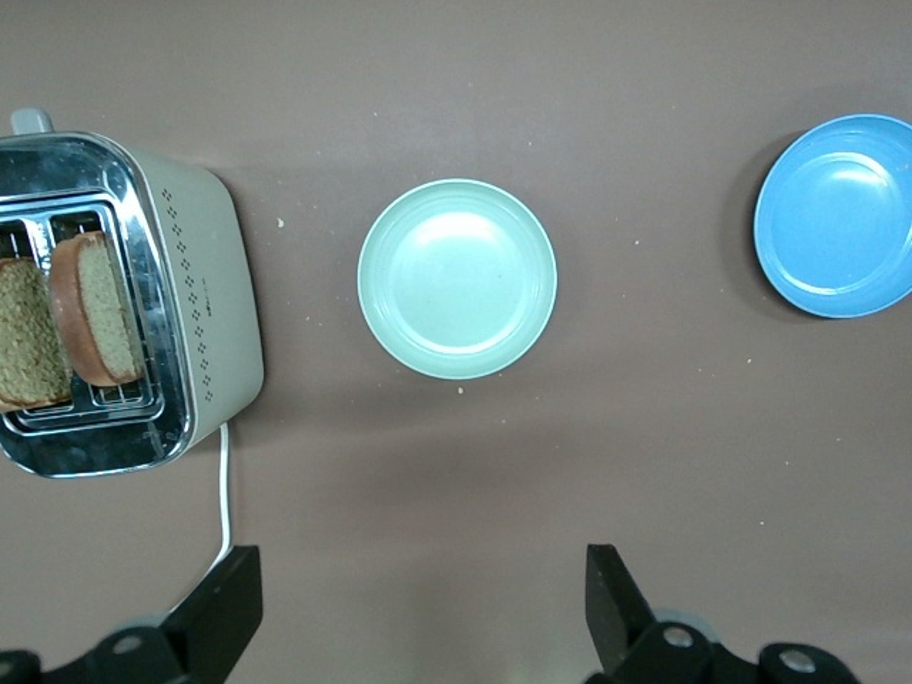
> Would lifting the toaster straight up in the picture leave it on the right side of the image?
No.
> For the quickest grab of the toaster, should the gripper parked at the right or left edge of the picture be used?
Left.
